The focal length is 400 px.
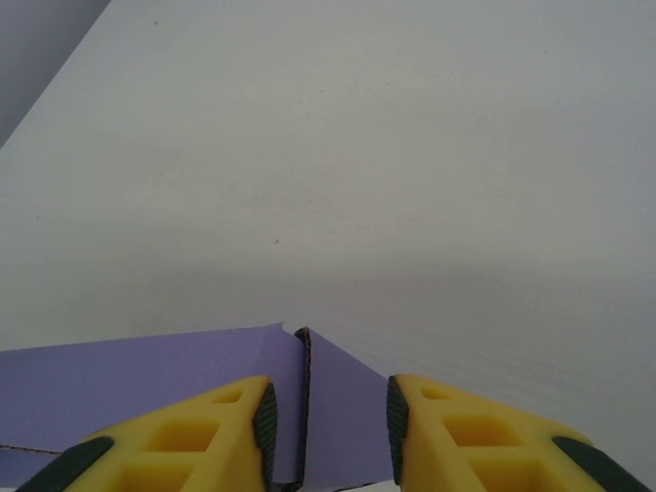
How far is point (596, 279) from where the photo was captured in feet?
0.590

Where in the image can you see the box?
[349,410]

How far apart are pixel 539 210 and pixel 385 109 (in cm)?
12.5

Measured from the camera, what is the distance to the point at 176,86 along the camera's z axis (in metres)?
0.397

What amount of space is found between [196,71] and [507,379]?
0.384 metres

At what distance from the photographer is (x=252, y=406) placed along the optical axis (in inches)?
2.98

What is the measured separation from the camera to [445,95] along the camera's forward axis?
0.854ft

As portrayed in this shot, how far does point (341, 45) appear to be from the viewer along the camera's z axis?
12.79 inches

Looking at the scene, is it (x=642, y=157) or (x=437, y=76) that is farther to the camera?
(x=437, y=76)

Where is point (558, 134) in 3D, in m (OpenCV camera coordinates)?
(0.125, -0.061, 0.218)

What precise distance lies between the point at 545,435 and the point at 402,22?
1.050ft

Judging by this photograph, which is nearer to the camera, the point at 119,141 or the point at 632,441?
the point at 632,441

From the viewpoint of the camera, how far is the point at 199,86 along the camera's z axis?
38.1 cm

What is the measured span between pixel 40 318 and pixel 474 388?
0.330 m

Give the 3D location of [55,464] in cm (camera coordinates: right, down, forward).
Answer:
(-4.0, 3.2, 5.8)

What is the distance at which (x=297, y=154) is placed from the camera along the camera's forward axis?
28.9 centimetres

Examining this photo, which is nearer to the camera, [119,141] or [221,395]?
[221,395]

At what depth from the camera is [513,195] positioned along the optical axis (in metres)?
0.213
